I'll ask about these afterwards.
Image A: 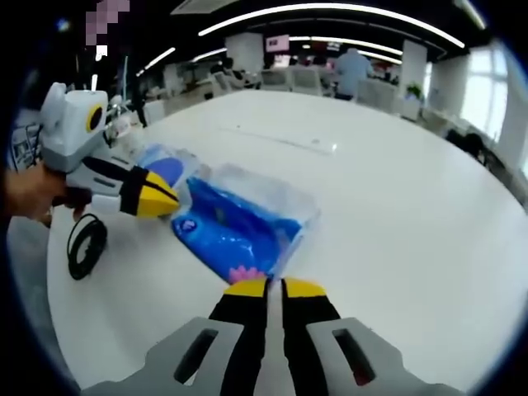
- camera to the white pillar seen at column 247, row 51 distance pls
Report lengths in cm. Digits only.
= 355.7
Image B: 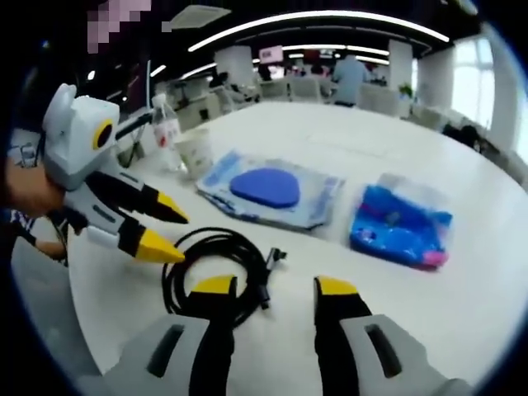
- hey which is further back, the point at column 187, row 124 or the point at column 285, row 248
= point at column 187, row 124
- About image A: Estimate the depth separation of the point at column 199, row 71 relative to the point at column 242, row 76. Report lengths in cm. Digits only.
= 173.5
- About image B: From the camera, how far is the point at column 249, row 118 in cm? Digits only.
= 64.2
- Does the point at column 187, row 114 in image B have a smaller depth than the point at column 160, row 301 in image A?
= No.
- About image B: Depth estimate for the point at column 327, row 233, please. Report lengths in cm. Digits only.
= 19.1
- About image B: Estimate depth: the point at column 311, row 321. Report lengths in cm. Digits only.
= 11.8
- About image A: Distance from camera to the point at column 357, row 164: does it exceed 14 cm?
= Yes.
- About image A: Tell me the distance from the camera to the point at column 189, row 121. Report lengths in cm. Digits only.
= 50.5
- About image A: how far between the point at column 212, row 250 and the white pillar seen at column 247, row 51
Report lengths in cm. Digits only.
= 549.0
